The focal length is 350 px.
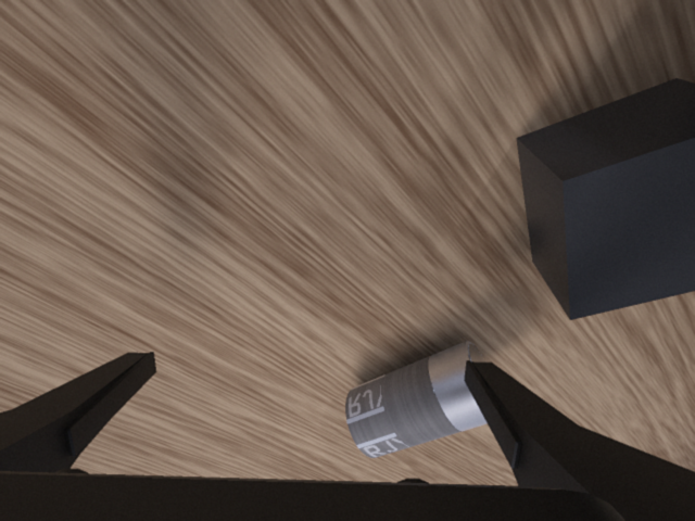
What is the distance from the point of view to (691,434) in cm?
16.4

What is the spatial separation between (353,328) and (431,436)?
0.044m

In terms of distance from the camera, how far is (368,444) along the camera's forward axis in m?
0.122

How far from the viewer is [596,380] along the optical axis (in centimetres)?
13.8

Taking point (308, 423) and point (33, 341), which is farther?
point (308, 423)

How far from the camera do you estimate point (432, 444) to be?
0.573 feet

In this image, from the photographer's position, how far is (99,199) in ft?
0.302

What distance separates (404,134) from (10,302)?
0.138 metres

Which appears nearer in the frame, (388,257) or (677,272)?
(677,272)

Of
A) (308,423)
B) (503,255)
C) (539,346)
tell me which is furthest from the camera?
(308,423)

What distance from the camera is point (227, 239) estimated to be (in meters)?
0.099

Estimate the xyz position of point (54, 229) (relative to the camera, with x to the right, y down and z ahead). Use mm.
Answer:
(-83, -9, 98)

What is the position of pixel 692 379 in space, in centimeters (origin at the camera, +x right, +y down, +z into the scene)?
(13.5, 4.7, 13.7)

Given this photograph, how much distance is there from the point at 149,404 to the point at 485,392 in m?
0.146

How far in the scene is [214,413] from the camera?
6.28 inches

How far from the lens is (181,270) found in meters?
0.107

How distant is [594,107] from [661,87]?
0.039 feet
